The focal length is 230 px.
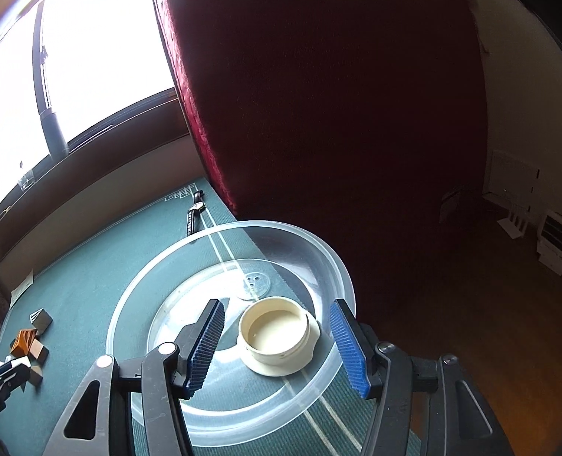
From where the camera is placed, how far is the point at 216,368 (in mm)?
153

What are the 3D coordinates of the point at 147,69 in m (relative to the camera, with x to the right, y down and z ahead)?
(-0.421, -0.520, 0.508)

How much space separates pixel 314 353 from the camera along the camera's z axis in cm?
14.8

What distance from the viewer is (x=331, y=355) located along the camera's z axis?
4.60 inches

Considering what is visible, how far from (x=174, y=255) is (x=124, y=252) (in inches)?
7.10

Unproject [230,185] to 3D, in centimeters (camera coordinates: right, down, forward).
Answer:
(-8.7, -7.5, 39.0)

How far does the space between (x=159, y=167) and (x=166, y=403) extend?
606 mm

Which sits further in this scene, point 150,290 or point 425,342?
point 425,342

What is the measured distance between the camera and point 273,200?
421 millimetres

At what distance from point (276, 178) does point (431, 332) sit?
80.1cm

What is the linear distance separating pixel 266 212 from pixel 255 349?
307mm

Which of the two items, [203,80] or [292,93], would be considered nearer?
[203,80]

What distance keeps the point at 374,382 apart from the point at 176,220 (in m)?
0.407

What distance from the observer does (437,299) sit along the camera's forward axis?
2.543 ft

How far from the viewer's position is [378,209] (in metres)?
0.560

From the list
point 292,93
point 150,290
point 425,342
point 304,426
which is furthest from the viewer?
point 425,342

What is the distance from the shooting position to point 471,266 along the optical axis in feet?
2.770

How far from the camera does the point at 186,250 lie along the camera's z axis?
0.260 m

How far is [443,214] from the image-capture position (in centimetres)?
79.3

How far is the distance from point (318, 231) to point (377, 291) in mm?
394

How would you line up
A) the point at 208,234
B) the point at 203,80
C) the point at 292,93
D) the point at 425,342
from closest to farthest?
1. the point at 208,234
2. the point at 203,80
3. the point at 292,93
4. the point at 425,342

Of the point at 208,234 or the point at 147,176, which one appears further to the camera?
the point at 147,176

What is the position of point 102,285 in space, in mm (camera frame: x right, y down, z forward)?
(-286, 86, 277)
